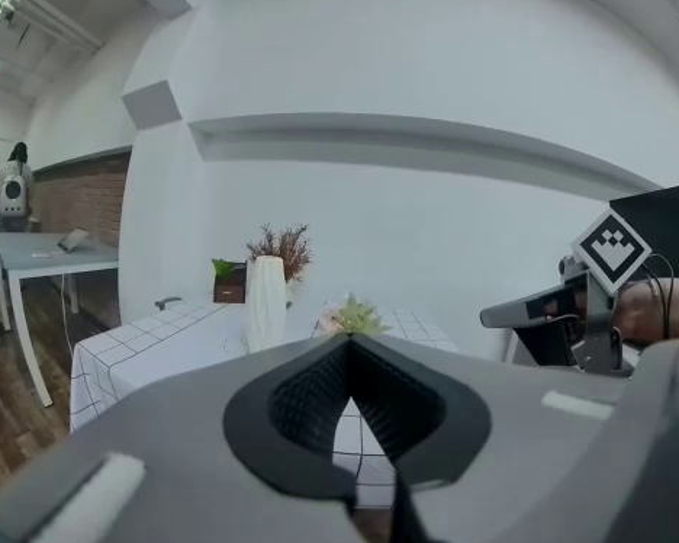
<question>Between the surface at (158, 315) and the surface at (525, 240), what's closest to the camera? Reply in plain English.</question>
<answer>Between the surface at (158, 315) and the surface at (525, 240), the lens is nearest to the surface at (158, 315).</answer>
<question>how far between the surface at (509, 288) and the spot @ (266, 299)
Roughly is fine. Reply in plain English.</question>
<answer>A straight line from the surface at (509, 288) to the spot @ (266, 299) would be 39 inches long.</answer>
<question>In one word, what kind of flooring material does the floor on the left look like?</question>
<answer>Wood</answer>
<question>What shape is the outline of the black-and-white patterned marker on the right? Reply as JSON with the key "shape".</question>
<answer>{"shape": "square"}</answer>
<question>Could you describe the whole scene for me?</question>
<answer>A gripper's dark jaws fill the foreground, facing a table with a black-and-white grid cloth that holds a few plants and a white vase against a pale wall. On the right, part of someone's arm is near another device carrying a patterned marker. On the left, there is a separate table on a brown floor, with a brick wall and a white machine behind it.</answer>
